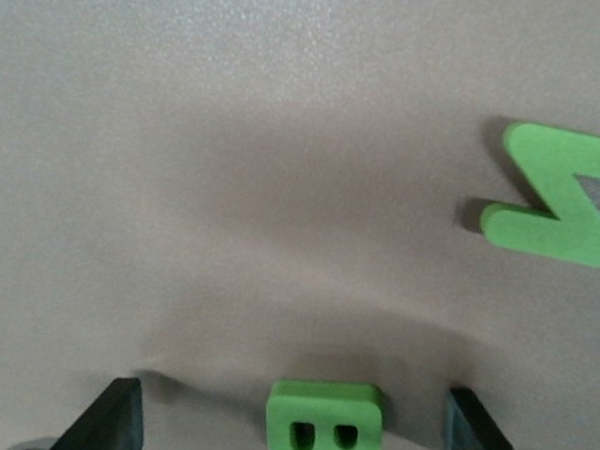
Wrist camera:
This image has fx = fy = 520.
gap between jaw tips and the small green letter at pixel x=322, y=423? Close to 2.7 centimeters.
